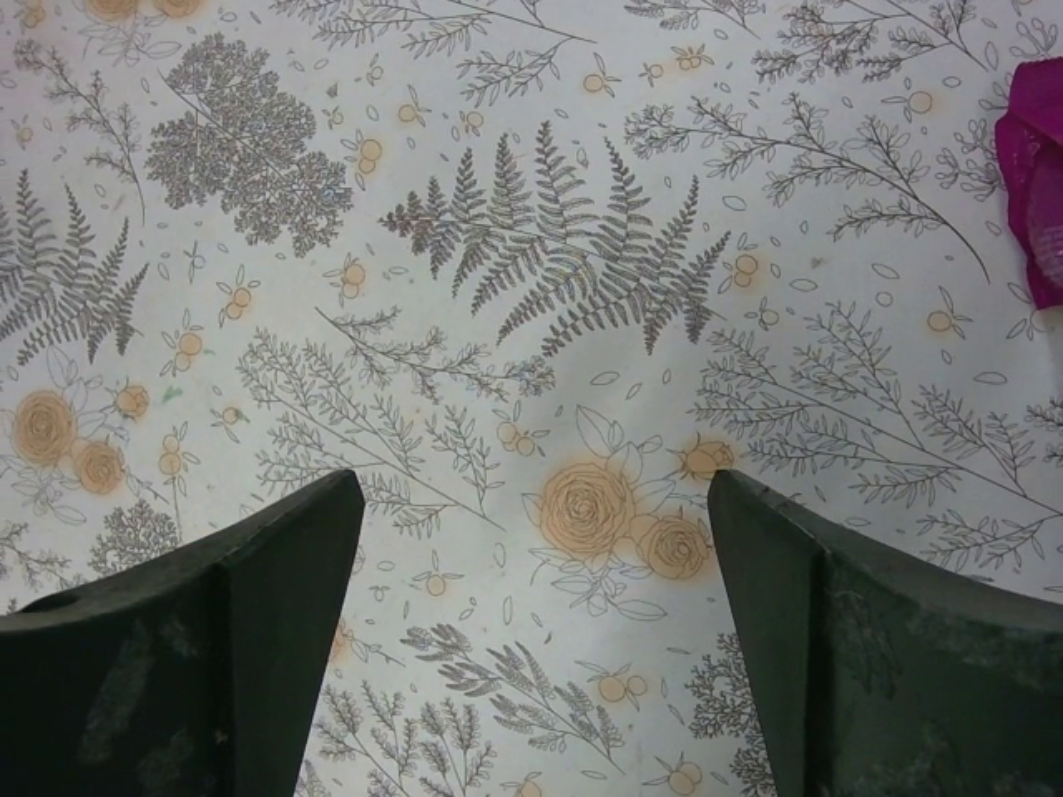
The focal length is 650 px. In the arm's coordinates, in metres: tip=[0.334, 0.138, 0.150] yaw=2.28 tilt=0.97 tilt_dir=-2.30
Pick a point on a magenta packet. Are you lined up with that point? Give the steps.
Magenta packet: at (1032, 125)
Spot straight below the gripper: (596, 477)
Offset right in the picture: about 0.155 m
Offset up in the picture: about 0.120 m
Picture right, in the arm's axes = (cos(yaw), sin(yaw)) = (cos(2.28), sin(2.28)) = (-0.651, 0.759)
Picture up, in the arm's axes = (-sin(yaw), cos(yaw)) = (-0.759, -0.651)
Move = offset right * picture right + offset up * picture up = 0.155 * (-0.651, 0.759) + 0.120 * (-0.759, -0.651) = (-0.192, 0.040) m
Goal = tip + move = (0.334, 0.138) + (-0.192, 0.040) = (0.142, 0.178) m
Distance to move = sqrt((-0.192)^2 + 0.040^2) = 0.196 m
Lined up (within 0.02 m)? 0.196 >= 0.02, so no
